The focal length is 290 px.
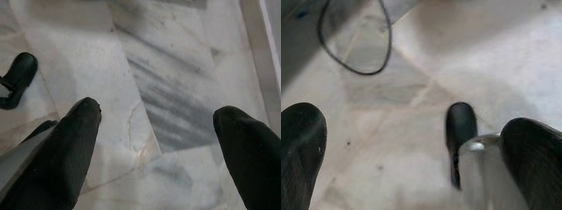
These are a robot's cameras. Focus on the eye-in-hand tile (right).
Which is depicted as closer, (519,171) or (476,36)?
(519,171)

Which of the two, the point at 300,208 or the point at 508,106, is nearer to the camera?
the point at 300,208

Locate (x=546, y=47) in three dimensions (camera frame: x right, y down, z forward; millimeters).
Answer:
(268, -125, 637)

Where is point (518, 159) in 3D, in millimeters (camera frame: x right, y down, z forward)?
(30, 17, 92)

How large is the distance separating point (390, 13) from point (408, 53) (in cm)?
9.8

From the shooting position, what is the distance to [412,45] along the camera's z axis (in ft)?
2.076

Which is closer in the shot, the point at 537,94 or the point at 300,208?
the point at 300,208

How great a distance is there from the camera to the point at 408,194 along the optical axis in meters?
0.629

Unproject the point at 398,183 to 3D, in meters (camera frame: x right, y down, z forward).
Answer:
(-0.053, 0.175, 0.630)

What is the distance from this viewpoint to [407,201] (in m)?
0.629

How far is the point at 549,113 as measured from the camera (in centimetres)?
63.5

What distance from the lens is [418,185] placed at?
63.0 cm

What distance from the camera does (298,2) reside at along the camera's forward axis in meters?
0.635

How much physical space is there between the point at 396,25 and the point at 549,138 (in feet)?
1.933

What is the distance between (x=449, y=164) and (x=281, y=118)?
569mm

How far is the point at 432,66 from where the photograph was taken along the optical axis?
0.633m

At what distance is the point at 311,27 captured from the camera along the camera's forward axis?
25.00 inches

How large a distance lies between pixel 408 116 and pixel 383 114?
57 millimetres

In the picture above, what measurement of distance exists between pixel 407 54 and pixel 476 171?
521 mm

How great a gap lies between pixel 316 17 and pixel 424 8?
9.69 inches

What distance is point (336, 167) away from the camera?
63.1 centimetres
